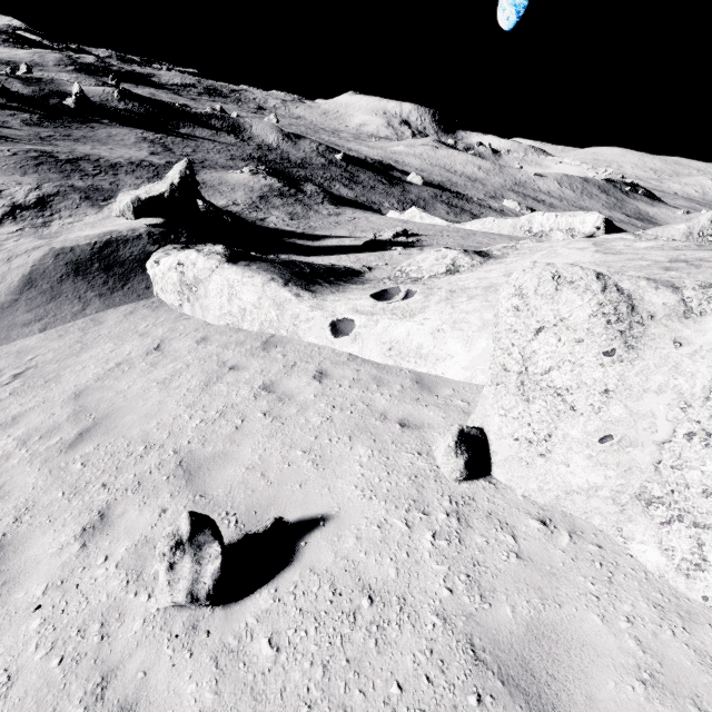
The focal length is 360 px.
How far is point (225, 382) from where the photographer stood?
7.36 metres

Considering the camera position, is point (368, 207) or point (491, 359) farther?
point (368, 207)

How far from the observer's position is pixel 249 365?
794 centimetres

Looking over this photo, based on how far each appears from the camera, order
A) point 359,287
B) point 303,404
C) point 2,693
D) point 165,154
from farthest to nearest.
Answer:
point 165,154, point 359,287, point 303,404, point 2,693

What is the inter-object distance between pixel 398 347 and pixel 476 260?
13.8ft

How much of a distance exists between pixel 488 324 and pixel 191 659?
597cm

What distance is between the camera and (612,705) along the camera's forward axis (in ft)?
7.75

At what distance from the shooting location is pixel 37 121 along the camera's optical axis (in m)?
60.6

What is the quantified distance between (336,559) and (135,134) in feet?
297

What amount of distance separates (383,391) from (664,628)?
4399 mm

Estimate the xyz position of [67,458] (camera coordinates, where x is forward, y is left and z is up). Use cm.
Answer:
(562, 456, -162)

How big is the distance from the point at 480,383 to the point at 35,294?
14515mm

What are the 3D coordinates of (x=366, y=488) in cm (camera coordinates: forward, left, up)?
(435, -13, -162)

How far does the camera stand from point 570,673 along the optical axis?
8.33 feet

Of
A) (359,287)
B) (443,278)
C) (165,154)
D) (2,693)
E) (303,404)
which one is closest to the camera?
(2,693)

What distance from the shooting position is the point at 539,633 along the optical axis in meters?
2.78

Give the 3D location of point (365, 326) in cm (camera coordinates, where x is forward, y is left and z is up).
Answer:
(815, -22, 67)

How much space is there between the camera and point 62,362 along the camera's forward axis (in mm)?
9078

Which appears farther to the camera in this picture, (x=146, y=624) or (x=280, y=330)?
(x=280, y=330)

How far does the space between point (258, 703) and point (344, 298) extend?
26.8 ft

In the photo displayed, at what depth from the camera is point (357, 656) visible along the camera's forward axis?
2.79 metres

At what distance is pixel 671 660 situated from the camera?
2.54 meters

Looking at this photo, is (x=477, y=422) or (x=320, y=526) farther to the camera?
(x=477, y=422)
